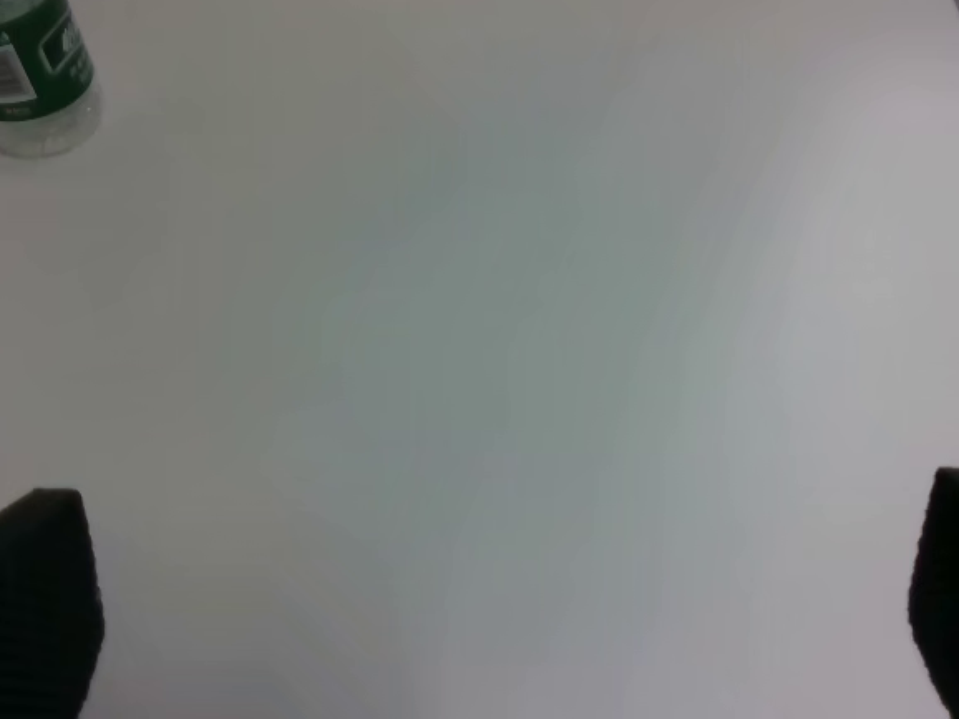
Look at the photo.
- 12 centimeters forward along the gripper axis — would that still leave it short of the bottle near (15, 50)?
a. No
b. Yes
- b
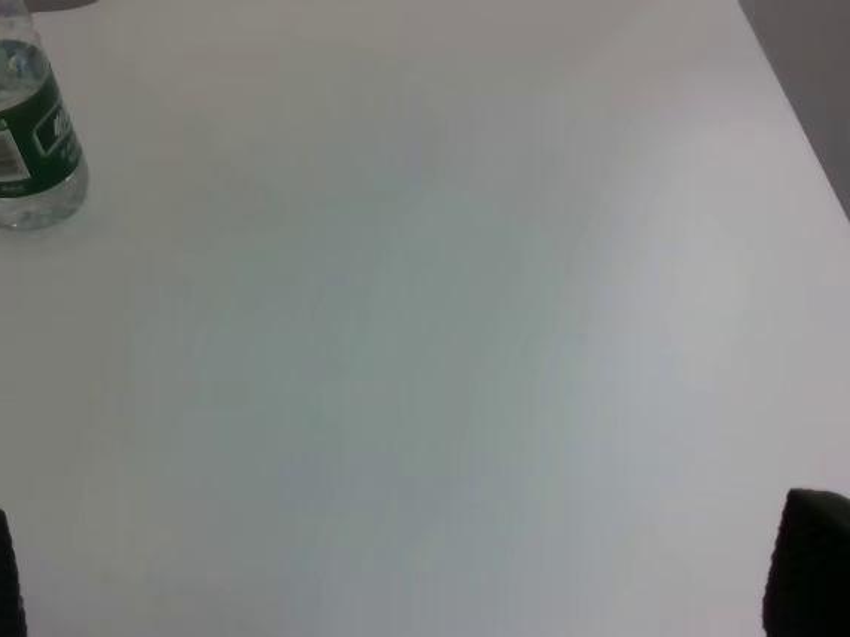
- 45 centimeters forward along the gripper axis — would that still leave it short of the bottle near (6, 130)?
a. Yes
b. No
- b
